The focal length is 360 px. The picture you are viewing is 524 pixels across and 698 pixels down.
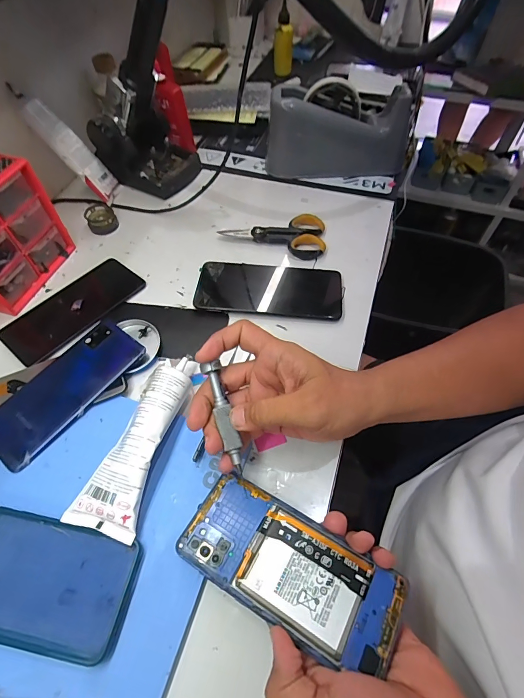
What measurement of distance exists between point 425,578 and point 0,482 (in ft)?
1.227

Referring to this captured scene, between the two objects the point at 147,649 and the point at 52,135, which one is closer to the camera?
the point at 147,649

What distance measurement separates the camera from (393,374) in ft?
0.999

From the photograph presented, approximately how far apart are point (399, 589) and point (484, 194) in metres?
1.426

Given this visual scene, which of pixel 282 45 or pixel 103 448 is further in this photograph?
pixel 282 45

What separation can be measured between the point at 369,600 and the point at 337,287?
307 mm

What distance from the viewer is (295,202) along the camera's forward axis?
524 mm

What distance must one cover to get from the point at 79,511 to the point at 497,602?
307 mm

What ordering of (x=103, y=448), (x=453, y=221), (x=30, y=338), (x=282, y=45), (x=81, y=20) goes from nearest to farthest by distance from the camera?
(x=103, y=448) < (x=30, y=338) < (x=81, y=20) < (x=282, y=45) < (x=453, y=221)

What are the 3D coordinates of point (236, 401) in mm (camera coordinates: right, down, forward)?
(-22, 45, 307)

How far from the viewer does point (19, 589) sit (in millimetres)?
263

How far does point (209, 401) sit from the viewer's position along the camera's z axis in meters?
0.290

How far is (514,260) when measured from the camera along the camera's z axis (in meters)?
1.353

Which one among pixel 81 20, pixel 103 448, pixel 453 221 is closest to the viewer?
pixel 103 448

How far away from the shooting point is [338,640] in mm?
230

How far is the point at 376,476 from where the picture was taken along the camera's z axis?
0.483 m

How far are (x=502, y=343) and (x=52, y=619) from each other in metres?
0.428

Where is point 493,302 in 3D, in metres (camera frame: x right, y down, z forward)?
(0.620, -0.125, 0.962)

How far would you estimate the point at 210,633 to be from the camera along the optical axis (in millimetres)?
254

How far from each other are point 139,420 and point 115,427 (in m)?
0.055

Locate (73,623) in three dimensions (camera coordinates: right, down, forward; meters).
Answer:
(-0.131, 0.191, 0.250)

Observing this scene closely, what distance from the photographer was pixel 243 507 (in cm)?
28.3

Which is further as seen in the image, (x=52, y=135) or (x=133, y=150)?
(x=133, y=150)
